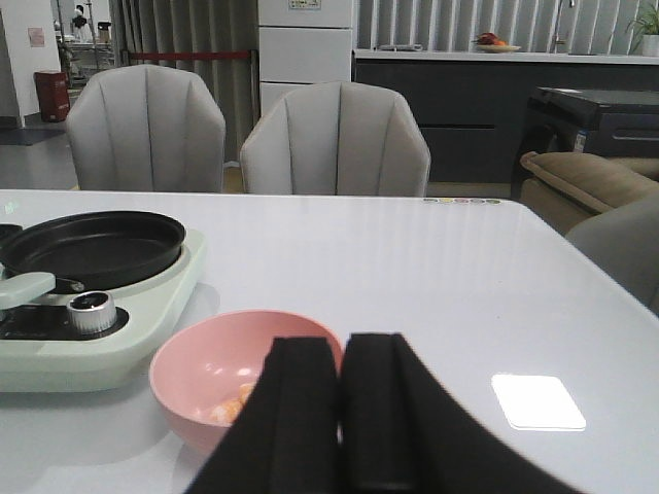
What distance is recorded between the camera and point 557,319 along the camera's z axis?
531 millimetres

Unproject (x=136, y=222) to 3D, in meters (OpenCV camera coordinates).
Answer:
(-0.209, -0.013, 0.560)

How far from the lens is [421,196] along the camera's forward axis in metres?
1.237

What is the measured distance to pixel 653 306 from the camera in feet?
2.204

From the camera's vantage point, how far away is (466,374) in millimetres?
440

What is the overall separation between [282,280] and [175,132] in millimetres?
1288

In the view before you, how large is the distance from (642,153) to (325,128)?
3.419ft

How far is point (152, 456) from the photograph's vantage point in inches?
13.58

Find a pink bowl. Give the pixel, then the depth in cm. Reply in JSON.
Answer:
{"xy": [196, 359], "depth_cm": 37.9}

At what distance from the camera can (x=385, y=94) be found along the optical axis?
1.325 metres

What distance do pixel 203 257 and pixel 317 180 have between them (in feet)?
2.776

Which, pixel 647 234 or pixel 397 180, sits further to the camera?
pixel 397 180

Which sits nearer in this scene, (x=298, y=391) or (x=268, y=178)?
(x=298, y=391)

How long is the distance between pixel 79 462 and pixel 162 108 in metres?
1.551

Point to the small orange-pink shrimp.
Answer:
(233, 408)

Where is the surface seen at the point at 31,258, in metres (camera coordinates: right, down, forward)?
(-0.284, 0.023, 0.492)

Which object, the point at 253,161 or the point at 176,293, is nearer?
the point at 176,293

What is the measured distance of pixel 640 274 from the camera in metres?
0.678

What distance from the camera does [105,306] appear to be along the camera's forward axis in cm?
37.6
